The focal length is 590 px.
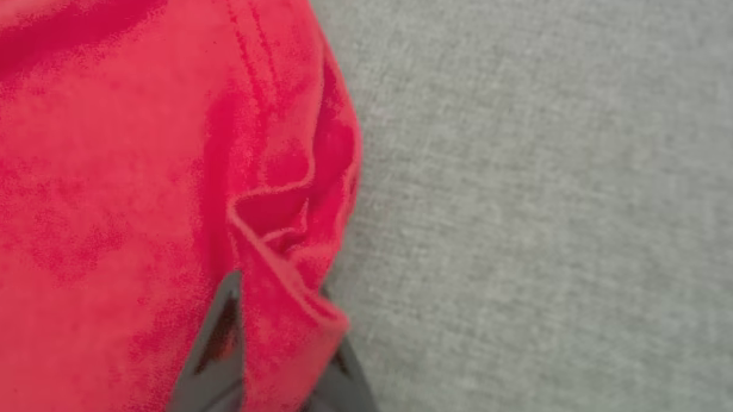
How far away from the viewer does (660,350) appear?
115mm

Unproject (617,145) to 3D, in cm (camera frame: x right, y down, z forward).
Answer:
(5.7, -1.4, 14.7)

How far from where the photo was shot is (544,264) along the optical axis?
0.407 feet

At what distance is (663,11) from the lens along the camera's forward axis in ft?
0.588

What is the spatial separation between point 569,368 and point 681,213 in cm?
4.8

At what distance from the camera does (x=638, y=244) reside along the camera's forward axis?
0.130m

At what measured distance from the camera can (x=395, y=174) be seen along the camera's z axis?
5.27 inches

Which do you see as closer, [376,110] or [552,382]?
[552,382]

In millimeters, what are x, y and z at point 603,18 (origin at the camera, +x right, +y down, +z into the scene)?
(64, -51, 175)

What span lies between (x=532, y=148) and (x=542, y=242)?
0.026 meters

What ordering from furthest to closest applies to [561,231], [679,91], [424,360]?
[679,91] > [561,231] > [424,360]

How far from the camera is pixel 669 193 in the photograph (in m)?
0.140

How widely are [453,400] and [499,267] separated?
0.030m

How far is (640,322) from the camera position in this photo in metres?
0.119

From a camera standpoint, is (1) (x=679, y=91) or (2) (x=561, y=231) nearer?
(2) (x=561, y=231)

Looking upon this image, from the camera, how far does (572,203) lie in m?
0.135

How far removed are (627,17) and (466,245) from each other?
94 millimetres

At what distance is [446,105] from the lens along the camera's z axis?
0.490 feet

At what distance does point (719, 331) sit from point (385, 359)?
2.52 inches

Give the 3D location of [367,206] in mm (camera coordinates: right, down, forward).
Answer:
(0, 0, 128)

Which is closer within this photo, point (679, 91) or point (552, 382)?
point (552, 382)

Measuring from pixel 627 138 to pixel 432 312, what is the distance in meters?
0.069

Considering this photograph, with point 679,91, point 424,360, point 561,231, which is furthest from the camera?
point 679,91
